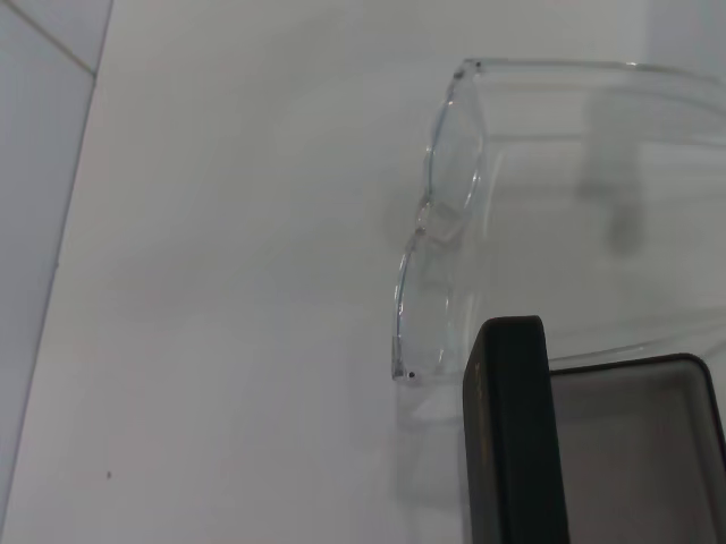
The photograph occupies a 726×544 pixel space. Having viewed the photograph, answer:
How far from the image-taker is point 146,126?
0.435 metres

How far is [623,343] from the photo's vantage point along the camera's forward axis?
0.272 metres

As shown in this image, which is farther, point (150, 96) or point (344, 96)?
point (150, 96)

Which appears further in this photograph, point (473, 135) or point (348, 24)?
point (348, 24)

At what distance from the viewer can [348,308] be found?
0.329 meters

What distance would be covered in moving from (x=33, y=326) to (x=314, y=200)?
180 mm

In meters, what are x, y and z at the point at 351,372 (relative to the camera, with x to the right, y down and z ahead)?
(-0.002, 0.044, 0.317)

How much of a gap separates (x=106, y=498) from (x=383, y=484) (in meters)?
0.149

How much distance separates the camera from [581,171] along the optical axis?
305 mm

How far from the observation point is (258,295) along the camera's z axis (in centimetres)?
35.4

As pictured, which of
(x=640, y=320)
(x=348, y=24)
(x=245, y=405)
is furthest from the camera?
(x=348, y=24)

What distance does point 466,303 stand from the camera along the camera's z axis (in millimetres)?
305

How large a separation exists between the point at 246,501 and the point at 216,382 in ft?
0.201

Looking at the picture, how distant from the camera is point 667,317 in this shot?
0.269 metres

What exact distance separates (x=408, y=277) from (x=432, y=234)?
2.4 centimetres

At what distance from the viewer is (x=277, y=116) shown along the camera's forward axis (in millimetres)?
393

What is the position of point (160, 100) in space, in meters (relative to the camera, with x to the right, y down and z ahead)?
(-0.123, -0.111, 0.438)

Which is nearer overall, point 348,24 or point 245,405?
point 245,405

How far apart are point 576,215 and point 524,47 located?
0.318 ft

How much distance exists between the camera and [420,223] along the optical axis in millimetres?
330

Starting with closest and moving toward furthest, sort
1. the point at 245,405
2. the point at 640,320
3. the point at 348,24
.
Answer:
1. the point at 640,320
2. the point at 245,405
3. the point at 348,24

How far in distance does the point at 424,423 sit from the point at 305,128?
0.177 metres

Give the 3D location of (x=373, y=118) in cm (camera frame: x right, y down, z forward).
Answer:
(1.0, -8.3, 36.3)
